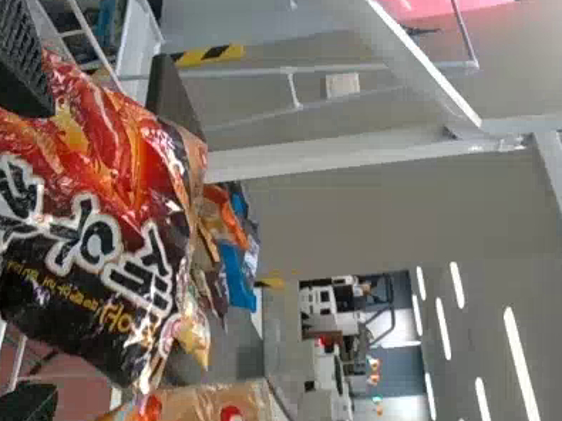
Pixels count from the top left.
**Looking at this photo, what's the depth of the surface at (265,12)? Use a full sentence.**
The distance from the camera to the surface at (265,12) comes out to 7.7 ft.

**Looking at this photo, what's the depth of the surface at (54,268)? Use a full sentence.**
The distance from the camera to the surface at (54,268) comes out to 0.8 ft.

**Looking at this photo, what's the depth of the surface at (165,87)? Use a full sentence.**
The distance from the camera to the surface at (165,87) comes out to 4.5 ft.

